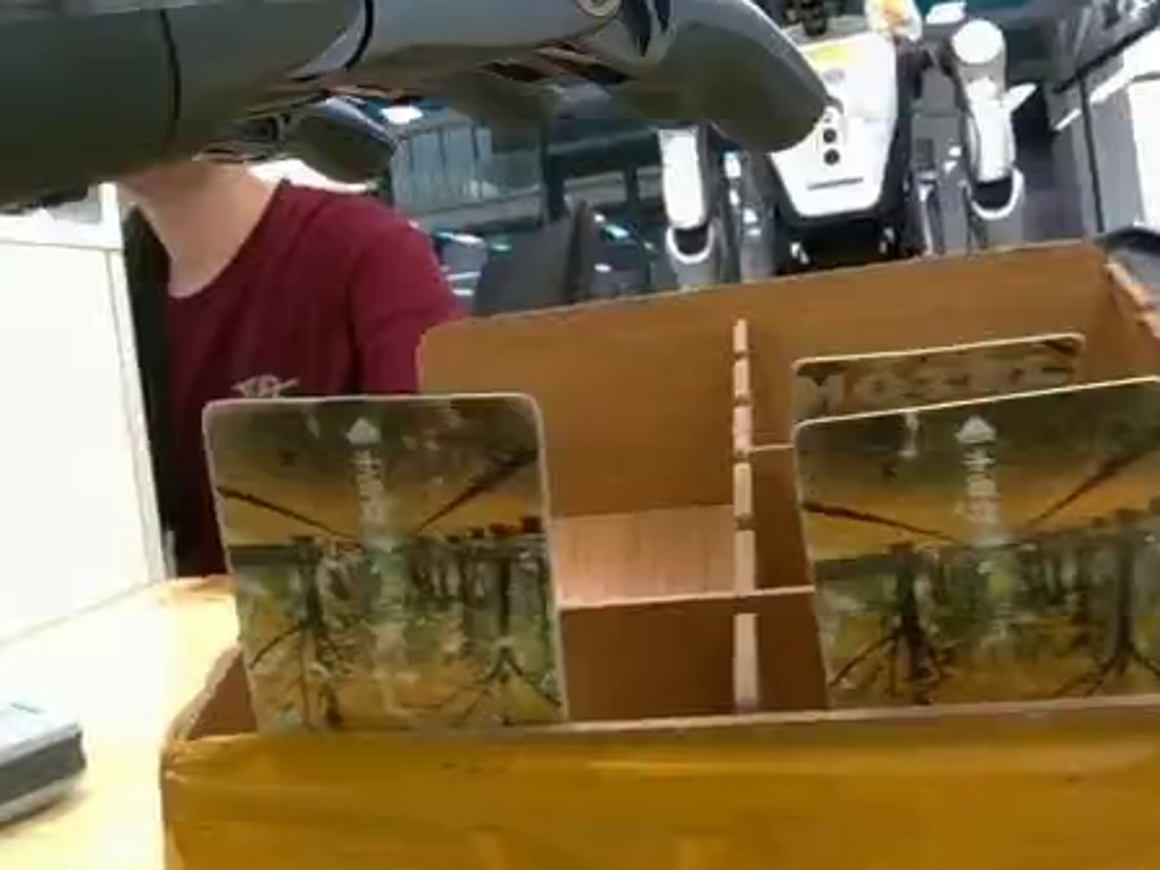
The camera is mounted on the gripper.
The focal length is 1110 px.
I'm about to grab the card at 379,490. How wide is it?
50 mm.

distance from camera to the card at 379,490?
165 mm.

